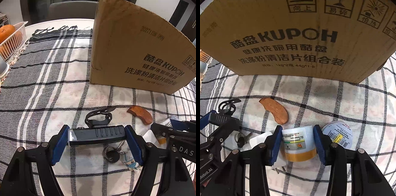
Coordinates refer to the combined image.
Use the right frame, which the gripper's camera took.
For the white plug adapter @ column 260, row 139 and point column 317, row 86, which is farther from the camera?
Point column 317, row 86 is more distant.
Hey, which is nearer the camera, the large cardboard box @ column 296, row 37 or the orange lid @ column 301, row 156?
It looks like the large cardboard box is nearer.
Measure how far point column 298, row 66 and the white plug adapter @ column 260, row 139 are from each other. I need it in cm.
Approximately 11.1 cm.
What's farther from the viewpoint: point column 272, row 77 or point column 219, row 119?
Farther: point column 272, row 77
